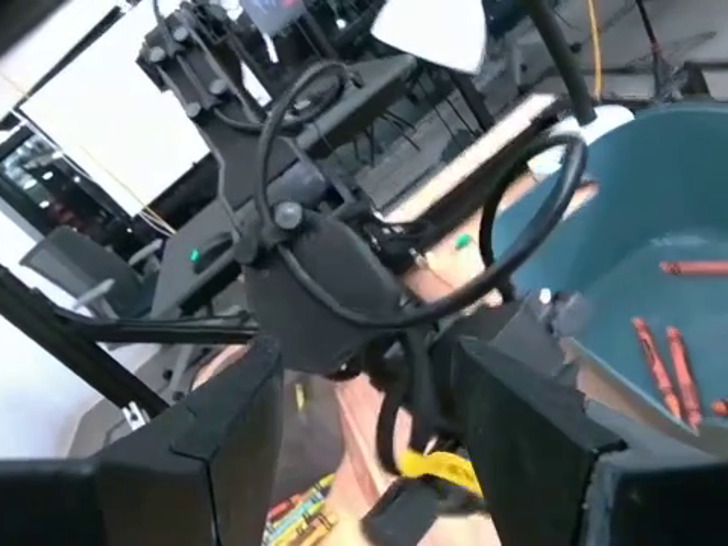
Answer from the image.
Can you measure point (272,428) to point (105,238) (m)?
3.59m
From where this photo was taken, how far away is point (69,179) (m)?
3.08m
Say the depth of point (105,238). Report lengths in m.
3.21m
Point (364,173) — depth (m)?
3.60m
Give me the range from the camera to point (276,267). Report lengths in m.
0.21m
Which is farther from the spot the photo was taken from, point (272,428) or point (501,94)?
point (501,94)
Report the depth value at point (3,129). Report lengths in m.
2.89m
